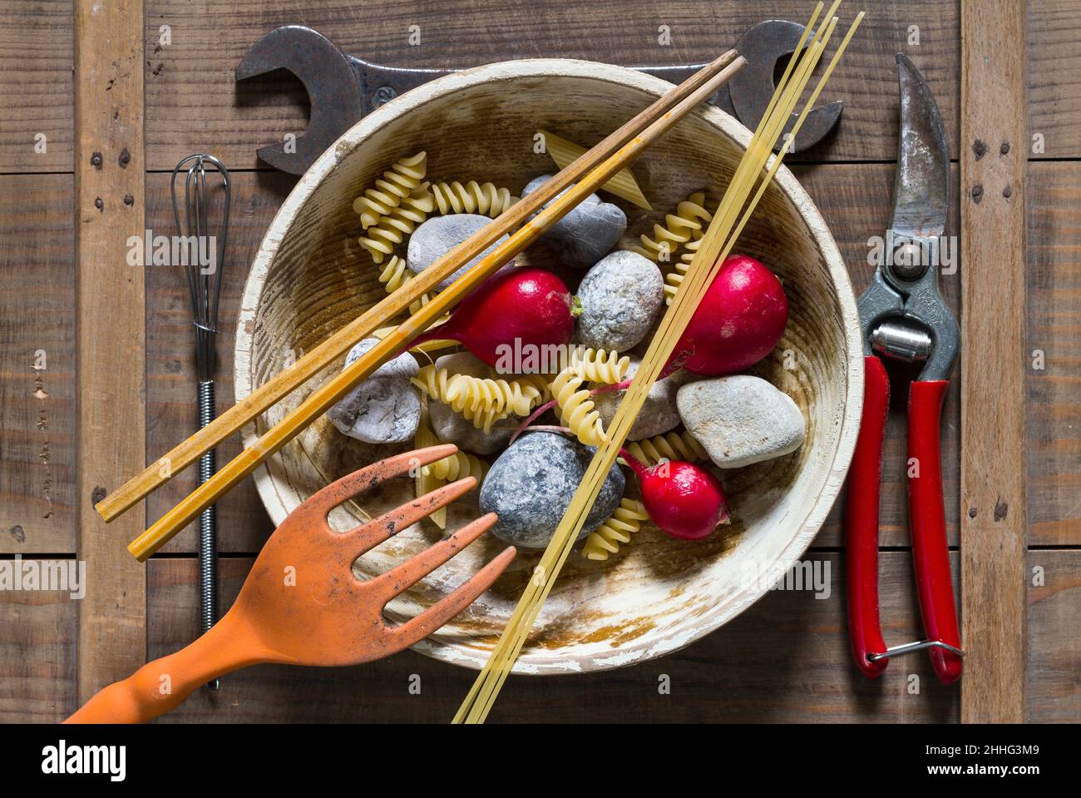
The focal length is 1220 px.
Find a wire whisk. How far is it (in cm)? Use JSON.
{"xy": [204, 318], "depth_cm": 42.8}
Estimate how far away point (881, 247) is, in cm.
42.1
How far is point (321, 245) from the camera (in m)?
0.409
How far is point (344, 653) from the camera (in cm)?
38.1
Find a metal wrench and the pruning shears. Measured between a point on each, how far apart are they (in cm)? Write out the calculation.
Metal wrench: at (384, 85), depth: about 41.8 cm
Pruning shears: at (923, 343), depth: about 40.8 cm
Offset in the image plane: about 20.2 cm
Depth offset = 41.8 - 40.8 = 1.0 cm
Straight-line distance = sqrt(offset in the image plane^2 + depth offset^2) = sqrt(20.2^2 + 1.0^2) = 20.2 cm
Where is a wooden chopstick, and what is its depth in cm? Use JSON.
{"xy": [392, 304], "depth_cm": 37.9}
